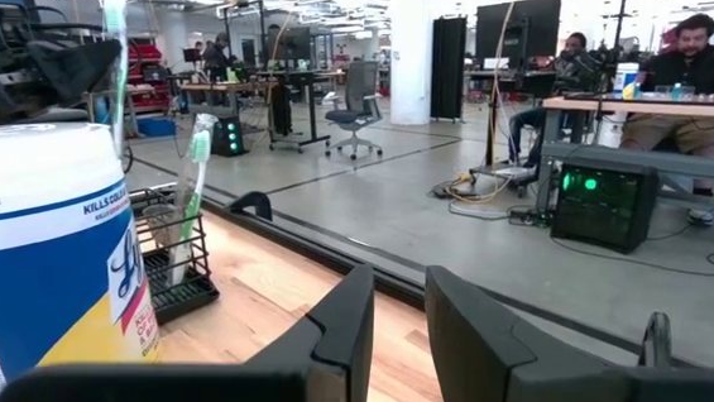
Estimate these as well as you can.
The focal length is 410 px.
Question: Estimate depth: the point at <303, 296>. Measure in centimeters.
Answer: It's roughly 46.2 cm from the lens.

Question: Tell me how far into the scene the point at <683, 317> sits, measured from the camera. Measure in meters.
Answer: Close to 1.933 m.

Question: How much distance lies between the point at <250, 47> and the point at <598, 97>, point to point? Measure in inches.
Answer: That's roughly 173.7 in.

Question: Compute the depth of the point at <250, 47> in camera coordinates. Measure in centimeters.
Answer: Close to 557.7 cm.

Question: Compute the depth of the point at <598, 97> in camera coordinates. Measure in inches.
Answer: The point at <598, 97> sits about 106.2 in away.

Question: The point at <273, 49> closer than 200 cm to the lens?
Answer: Nope

